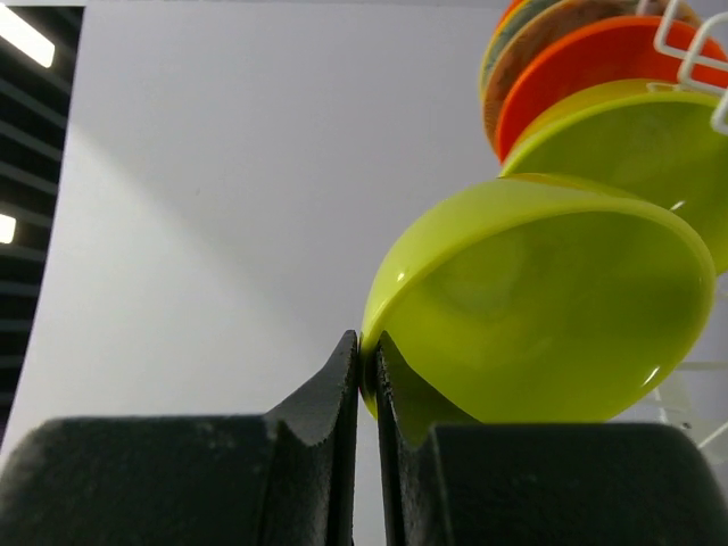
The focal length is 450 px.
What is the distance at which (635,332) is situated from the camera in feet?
0.510

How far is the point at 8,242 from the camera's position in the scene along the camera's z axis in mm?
1323

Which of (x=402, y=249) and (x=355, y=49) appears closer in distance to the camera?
(x=402, y=249)

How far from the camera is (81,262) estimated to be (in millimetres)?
655

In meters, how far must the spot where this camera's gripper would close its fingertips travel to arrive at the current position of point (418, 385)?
0.052

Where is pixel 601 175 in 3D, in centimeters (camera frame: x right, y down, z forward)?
(9.7, -4.4, 18.9)

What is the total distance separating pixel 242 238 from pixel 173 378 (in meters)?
0.211

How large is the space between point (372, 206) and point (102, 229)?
40.5 centimetres

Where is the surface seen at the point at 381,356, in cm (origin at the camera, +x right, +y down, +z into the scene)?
(0.2, 2.0, 12.0)

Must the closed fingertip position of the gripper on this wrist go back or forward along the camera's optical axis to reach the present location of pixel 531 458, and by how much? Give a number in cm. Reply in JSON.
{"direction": "back", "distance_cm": 11.7}

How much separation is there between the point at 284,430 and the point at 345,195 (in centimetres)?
55.9

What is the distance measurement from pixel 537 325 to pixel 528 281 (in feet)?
0.058

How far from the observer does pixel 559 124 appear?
0.172 m

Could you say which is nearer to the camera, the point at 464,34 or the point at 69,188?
the point at 464,34

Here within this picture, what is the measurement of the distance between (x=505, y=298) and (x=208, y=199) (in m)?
0.538

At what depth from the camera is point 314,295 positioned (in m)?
0.577

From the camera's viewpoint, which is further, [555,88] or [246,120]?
[246,120]

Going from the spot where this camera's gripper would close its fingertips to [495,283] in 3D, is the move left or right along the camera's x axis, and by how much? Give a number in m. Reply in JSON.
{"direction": "right", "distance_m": 0.050}

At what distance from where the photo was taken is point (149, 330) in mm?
617

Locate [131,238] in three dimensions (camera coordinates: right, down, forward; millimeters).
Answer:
(-348, -60, 640)

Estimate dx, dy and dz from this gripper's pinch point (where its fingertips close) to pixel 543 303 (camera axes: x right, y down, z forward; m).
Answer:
(0.068, -0.009, 0.024)

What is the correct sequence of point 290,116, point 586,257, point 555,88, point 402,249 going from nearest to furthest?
point 402,249, point 586,257, point 555,88, point 290,116

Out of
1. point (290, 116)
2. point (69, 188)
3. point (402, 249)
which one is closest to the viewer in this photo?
point (402, 249)

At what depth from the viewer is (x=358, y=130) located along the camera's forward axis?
1.942ft

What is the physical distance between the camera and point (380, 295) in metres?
0.126

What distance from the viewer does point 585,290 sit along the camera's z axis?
165mm

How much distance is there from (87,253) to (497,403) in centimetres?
68.1
